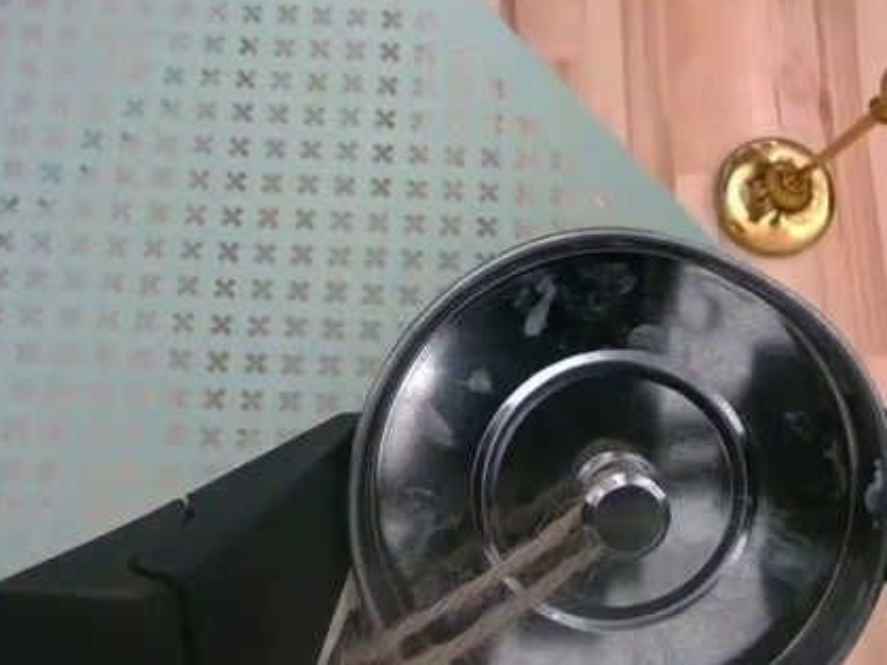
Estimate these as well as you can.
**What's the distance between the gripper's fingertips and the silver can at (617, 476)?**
0.6 inches

